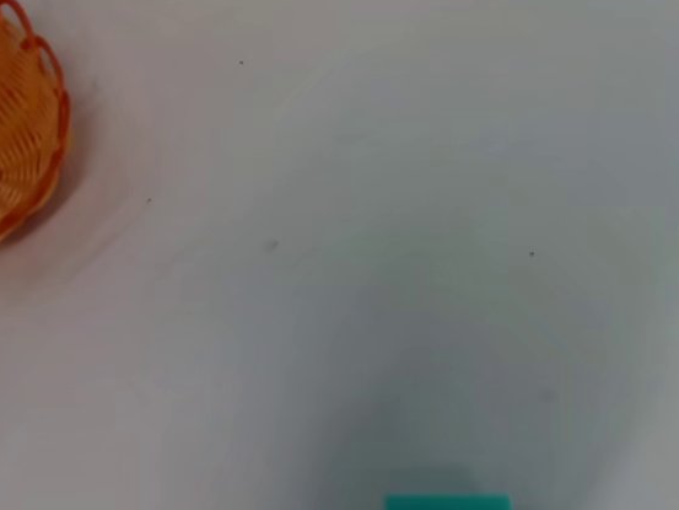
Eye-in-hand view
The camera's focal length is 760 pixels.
Is it more than 100 mm from the camera to the spot at (x=565, y=194)? yes
Is it more than 300 mm from the camera to the spot at (x=605, y=412)? no
Is it more than 300 mm from the camera to the spot at (x=95, y=408)? no
Is it more than 400 mm from the camera to the spot at (x=227, y=107)? no
Is it more than 80 mm from the camera to the spot at (x=253, y=392)? yes
